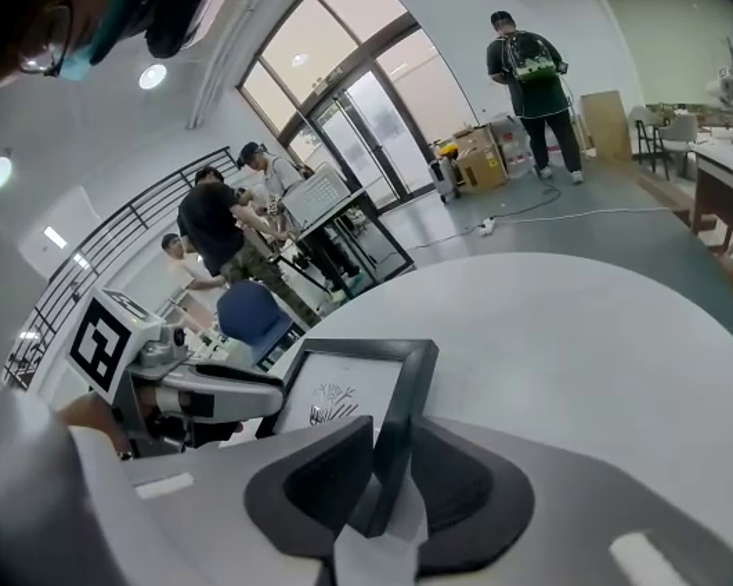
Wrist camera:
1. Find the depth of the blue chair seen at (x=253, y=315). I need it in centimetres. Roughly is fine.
Around 133 centimetres.
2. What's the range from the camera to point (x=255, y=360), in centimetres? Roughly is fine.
About 118 centimetres.
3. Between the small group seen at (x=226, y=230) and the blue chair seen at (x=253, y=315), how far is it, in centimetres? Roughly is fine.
64 centimetres or so.
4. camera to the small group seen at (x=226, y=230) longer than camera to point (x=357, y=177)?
No.
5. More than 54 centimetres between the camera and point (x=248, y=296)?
Yes.
